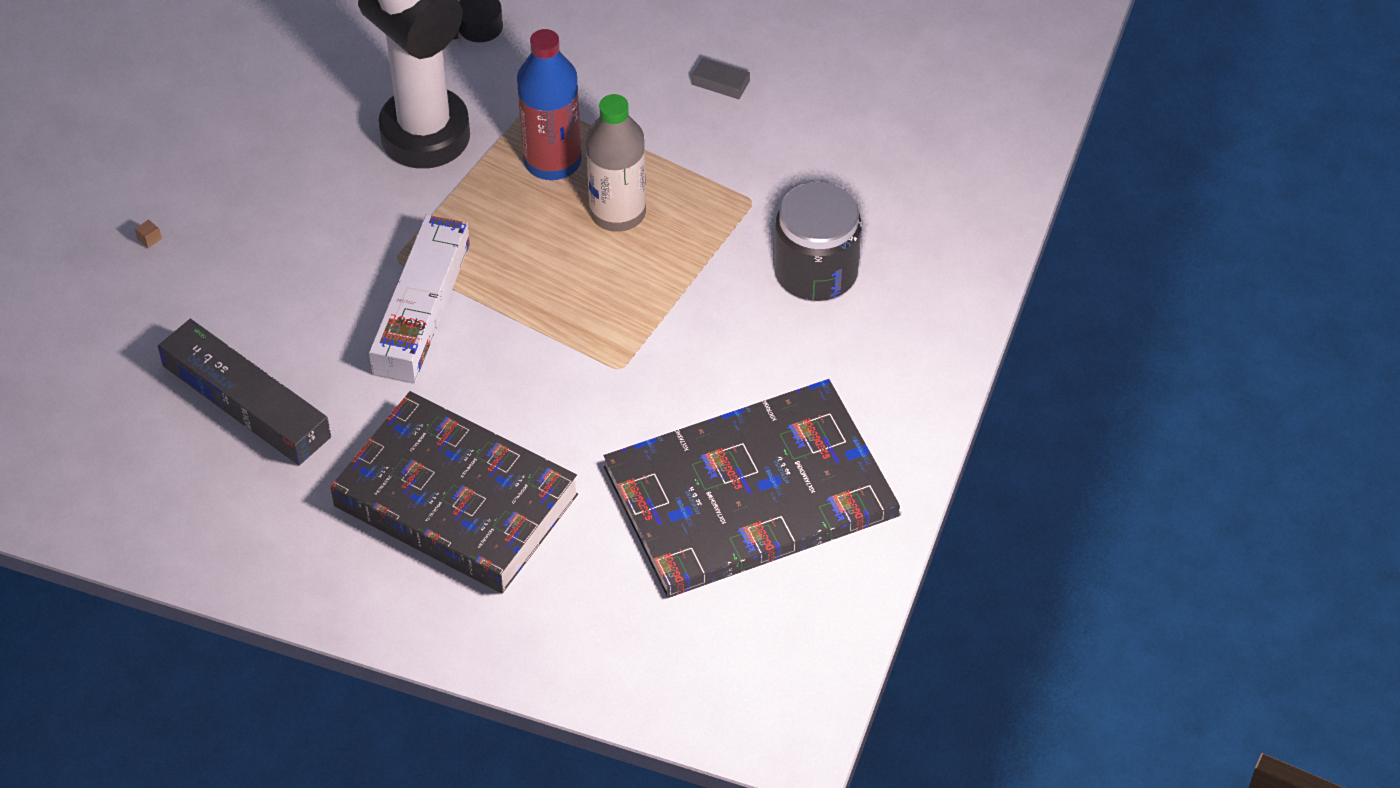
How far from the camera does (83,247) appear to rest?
2904mm

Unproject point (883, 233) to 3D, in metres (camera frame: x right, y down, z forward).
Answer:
(0.195, -0.170, 2.914)

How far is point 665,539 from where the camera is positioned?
2657 millimetres

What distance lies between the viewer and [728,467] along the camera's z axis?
2.707 metres

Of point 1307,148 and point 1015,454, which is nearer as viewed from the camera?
point 1015,454

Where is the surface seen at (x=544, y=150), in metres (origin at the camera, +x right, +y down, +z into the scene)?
(-0.165, -0.259, 2.919)

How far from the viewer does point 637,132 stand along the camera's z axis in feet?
9.280

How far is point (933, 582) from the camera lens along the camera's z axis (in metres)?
3.416

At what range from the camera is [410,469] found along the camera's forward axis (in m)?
2.690

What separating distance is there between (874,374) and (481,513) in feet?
1.432

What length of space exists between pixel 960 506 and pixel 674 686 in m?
0.978

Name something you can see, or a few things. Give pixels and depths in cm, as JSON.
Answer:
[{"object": "block", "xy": [720, 78], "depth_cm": 302.7}]

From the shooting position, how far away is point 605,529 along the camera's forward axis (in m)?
2.689

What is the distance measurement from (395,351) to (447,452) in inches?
5.32

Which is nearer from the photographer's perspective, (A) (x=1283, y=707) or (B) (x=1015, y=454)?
(A) (x=1283, y=707)

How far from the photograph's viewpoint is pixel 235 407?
9.012ft

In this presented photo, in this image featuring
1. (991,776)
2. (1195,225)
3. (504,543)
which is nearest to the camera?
(504,543)

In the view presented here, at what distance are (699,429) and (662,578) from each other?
0.173 metres
